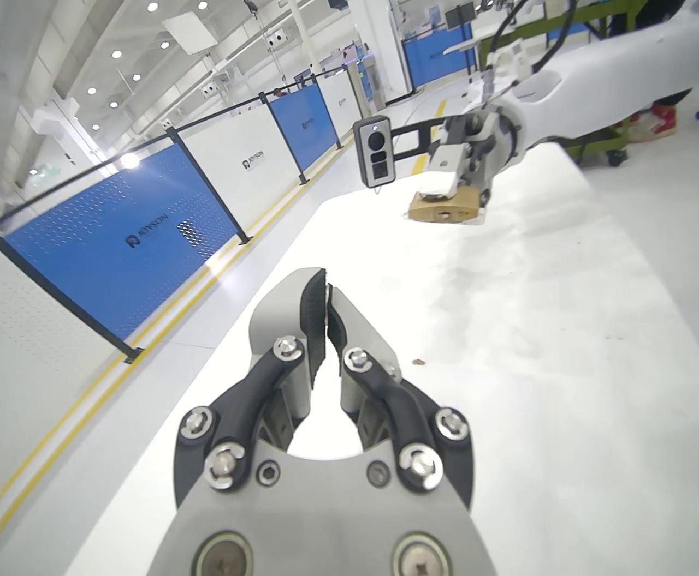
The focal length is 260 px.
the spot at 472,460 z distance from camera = 0.06 meters
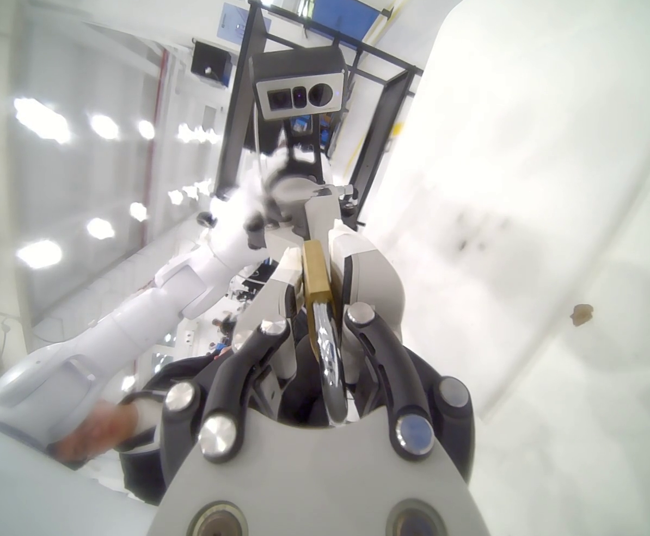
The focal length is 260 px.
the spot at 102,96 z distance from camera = 3.76 meters
